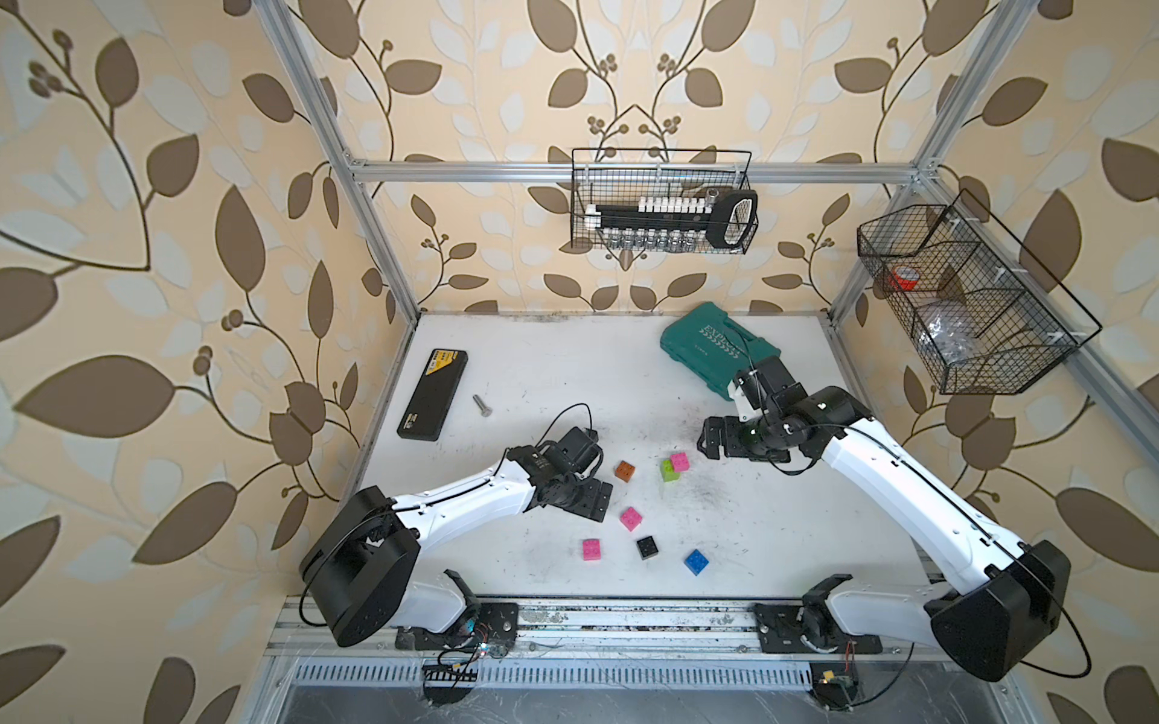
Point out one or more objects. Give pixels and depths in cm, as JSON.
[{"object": "black socket holder tool", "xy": [728, 219], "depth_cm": 85.6}, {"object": "dark blue lego brick", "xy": [695, 562], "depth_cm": 81.3}, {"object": "centre pink lego brick", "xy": [631, 518], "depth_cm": 86.9}, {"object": "red tape roll", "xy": [904, 277], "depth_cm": 81.6}, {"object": "black lego brick", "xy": [646, 546], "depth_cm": 82.5}, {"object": "clear plastic bag", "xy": [951, 335], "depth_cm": 71.0}]
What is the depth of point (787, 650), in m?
0.731
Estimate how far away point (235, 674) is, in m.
0.718
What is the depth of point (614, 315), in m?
1.251
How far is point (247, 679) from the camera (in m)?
0.715
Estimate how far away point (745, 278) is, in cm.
118.0
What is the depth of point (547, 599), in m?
0.794
